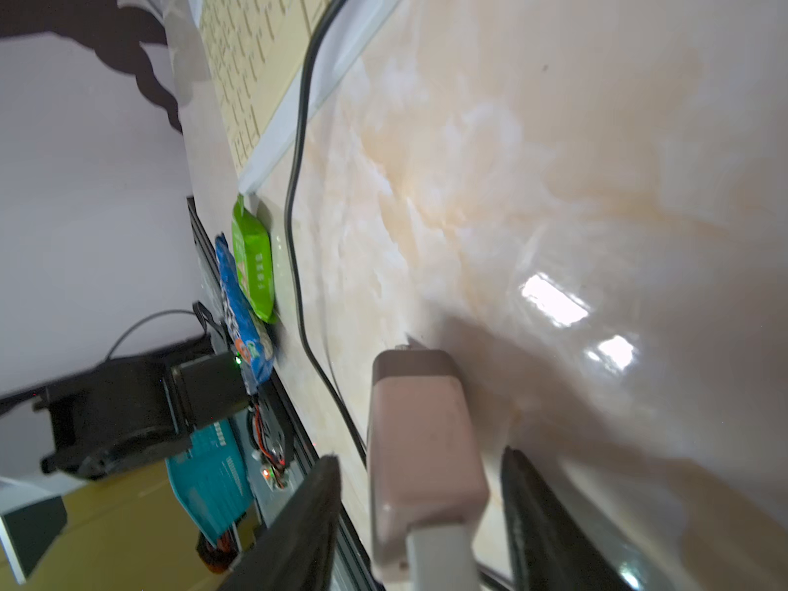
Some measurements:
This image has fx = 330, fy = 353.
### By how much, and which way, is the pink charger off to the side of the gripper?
0.001 meters to the right

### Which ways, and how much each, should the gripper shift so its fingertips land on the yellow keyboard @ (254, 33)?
0.088 meters to the left, 0.120 meters up, 0.147 meters forward

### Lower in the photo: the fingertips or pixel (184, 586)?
pixel (184, 586)

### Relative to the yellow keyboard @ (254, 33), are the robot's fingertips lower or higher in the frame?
lower

